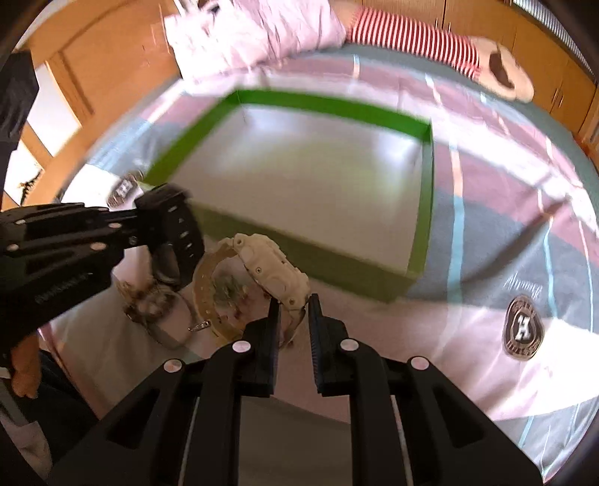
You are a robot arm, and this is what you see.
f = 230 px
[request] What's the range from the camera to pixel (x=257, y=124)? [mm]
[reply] It's roughly 335 millimeters from the lens.
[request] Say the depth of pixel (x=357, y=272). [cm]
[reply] Close to 16.4 centimeters.
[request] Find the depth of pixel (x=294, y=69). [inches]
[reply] 18.4 inches from the camera.
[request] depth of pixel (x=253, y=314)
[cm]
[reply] It's about 20.5 centimeters away.
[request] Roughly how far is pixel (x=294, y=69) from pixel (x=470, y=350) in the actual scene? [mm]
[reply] I'd say 654 millimeters.
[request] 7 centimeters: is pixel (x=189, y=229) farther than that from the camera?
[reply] Yes.
